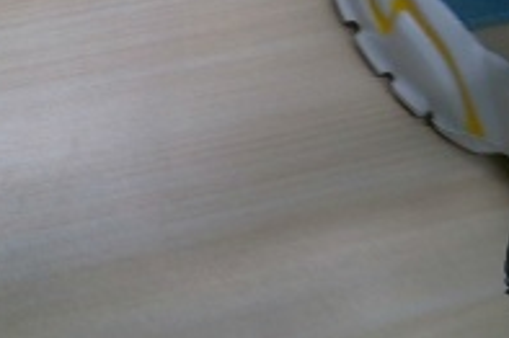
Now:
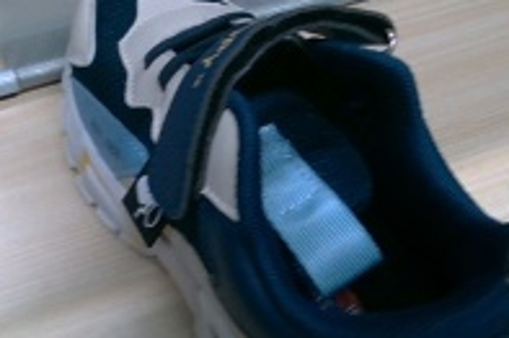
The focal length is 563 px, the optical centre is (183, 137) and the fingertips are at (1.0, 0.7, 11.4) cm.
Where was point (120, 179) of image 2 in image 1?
[482, 28]
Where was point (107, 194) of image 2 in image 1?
[436, 56]
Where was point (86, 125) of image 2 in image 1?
out of view
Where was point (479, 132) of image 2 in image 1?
out of view
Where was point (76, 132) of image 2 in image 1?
out of view
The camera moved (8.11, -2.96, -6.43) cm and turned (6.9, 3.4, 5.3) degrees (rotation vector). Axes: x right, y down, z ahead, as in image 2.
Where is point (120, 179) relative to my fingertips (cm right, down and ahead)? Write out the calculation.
In image 1: (482, 28)
Lens distortion: small
With the camera's turn undone = (482, 28) rotated by (-6.9, -3.4, -5.3) degrees = (428, 75)
Parallax in x = 428 - 120 = 308 px
Pixels from centre = 428 - 183 = 245 px
Depth = (focal length * move right - pixels from centre * move ahead) / parallax = (563 * 8.11 - 245 * (-6.43)) / 308 = (4565.93 - (-1575.35)) / 308 = 6141.28 / 308 = 19.9 cm
Right of the camera = (x - centre x) * depth / focal length = (120 - 183) * 19.9 / 563 = -2.2 cm
Down from the camera = (y - centre y) * depth / focal length = (179 - 137) * 19.9 / 563 = 1.5 cm
Offset = (right, down, depth) - fingertips = (-2.2, 1.5, 19.9) - (1.0, 0.7, 11.4) = (-3.2, 0.8, 8.5) cm
Would the fingertips close on that exact spot? no
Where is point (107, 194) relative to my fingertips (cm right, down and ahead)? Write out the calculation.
In image 1: (436, 56)
Lens distortion: small
With the camera's turn undone = (436, 56) rotated by (-6.9, -3.4, -5.3) degrees = (389, 105)
Parallax in x = 389 - 107 = 282 px
Pixels from centre = 389 - 183 = 206 px
Depth = (focal length * move right - pixels from centre * move ahead) / parallax = (563 * 8.11 - 206 * (-6.43)) / 282 = (4565.93 - (-1324.58)) / 282 = 5890.51 / 282 = 20.9 cm
Right of the camera = (x - centre x) * depth / focal length = (107 - 183) * 20.9 / 563 = -2.8 cm
Down from the camera = (y - centre y) * depth / focal length = (194 - 137) * 20.9 / 563 = 2.1 cm
Offset = (right, down, depth) - fingertips = (-2.8, 2.1, 20.9) - (1.0, 0.7, 11.4) = (-3.8, 1.4, 9.5) cm
Would the fingertips close on that exact spot? no
